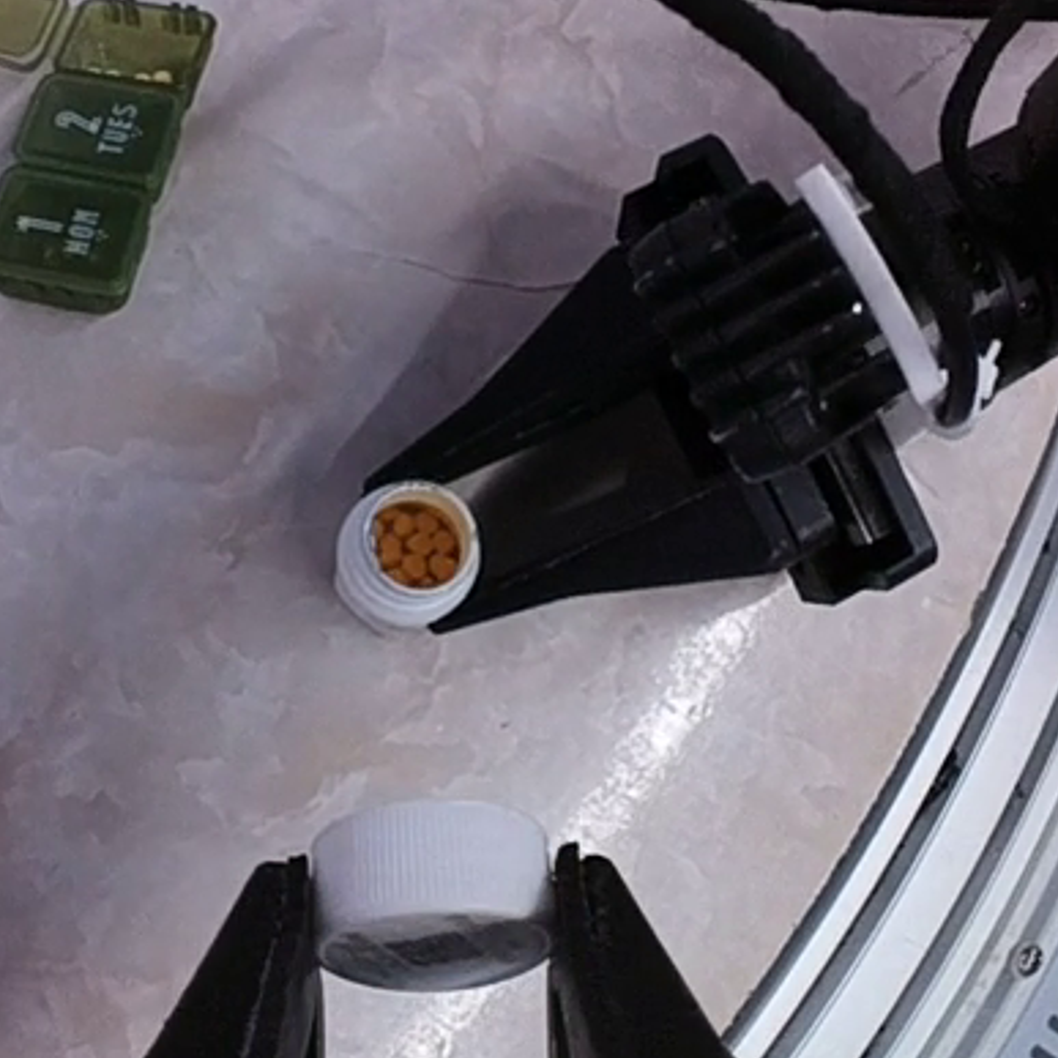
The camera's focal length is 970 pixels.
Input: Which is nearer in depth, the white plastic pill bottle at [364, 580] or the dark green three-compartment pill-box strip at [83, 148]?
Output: white plastic pill bottle
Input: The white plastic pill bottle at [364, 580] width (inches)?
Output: 1.1
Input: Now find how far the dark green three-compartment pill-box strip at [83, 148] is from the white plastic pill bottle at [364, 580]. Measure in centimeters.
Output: 12.8
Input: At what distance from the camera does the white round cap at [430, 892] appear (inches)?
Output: 3.1
